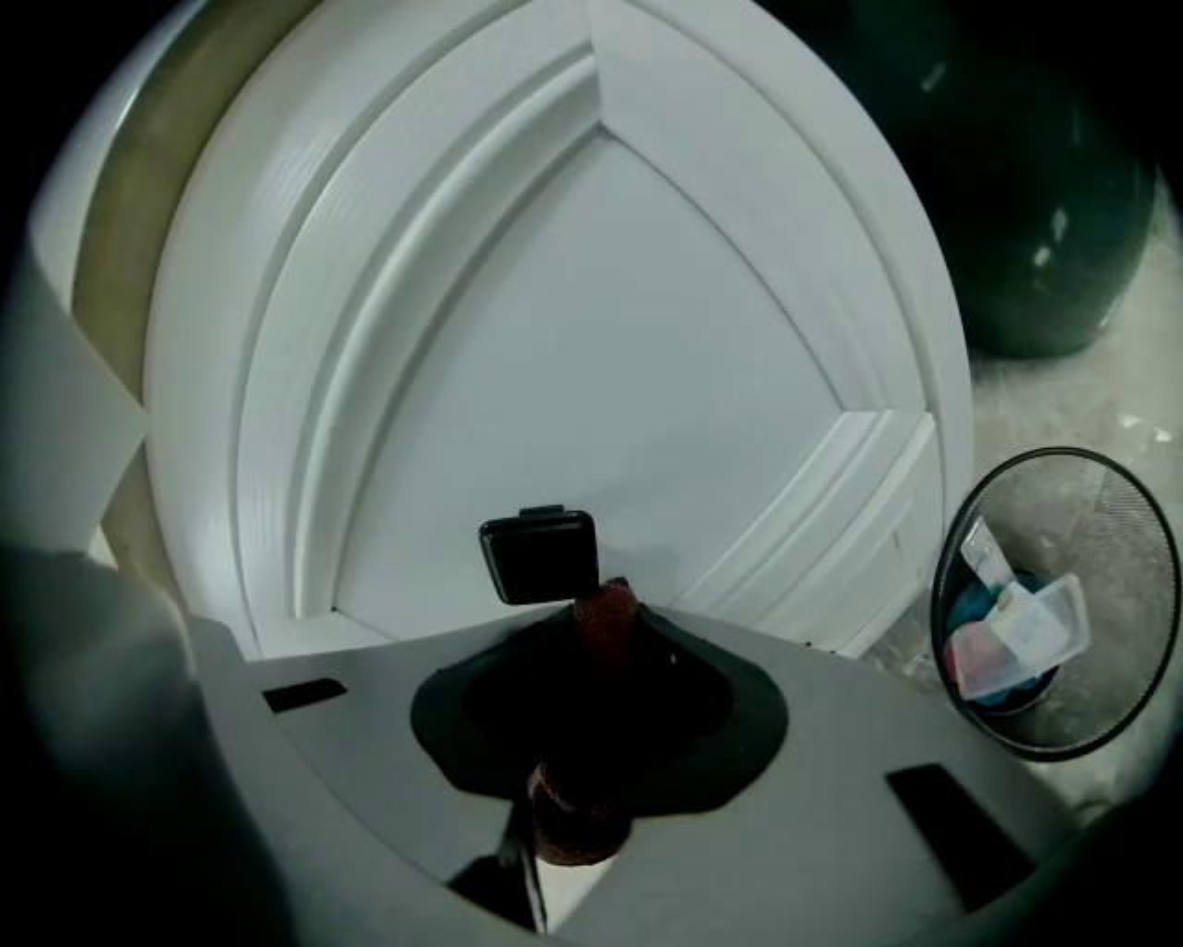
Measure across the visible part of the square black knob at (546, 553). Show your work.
Physical span ≈ 3.0 cm
Opposite edges: (485, 561), (595, 548)
Apparent span = √((595 - 485)² + (561 - 548)²) = 111 px
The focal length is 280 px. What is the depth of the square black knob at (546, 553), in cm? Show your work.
Distance from the camera = focal length · physical span / apparent span = 280 · 3.0 / 111 = 7.6 cm
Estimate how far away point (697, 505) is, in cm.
9.1
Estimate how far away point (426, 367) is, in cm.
6.2
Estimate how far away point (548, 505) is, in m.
0.084
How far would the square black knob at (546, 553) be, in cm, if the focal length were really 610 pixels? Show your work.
Distance from the camera = focal length · physical span / apparent span = 610 · 3.0 / 111 = 16.5 cm
